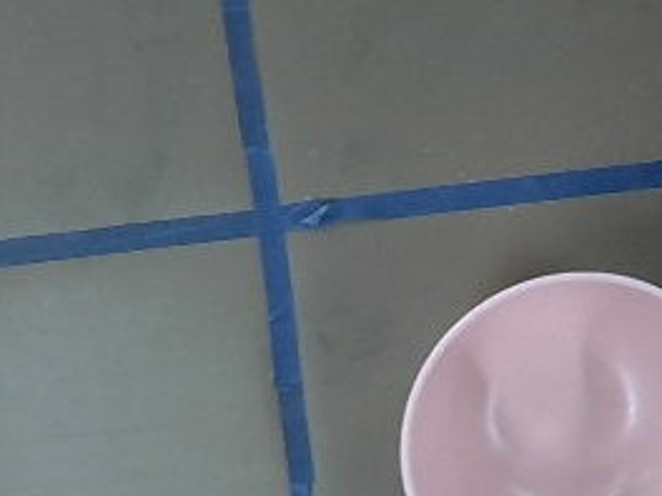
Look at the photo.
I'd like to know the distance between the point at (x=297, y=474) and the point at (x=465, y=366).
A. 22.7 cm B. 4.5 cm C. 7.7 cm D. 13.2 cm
C.

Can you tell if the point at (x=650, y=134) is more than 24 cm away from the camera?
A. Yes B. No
A.

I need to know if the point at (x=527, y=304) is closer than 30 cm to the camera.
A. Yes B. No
B.

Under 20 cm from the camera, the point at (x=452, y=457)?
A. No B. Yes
A.

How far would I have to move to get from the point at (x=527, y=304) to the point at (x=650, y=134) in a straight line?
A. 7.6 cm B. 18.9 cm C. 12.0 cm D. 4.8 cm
A.

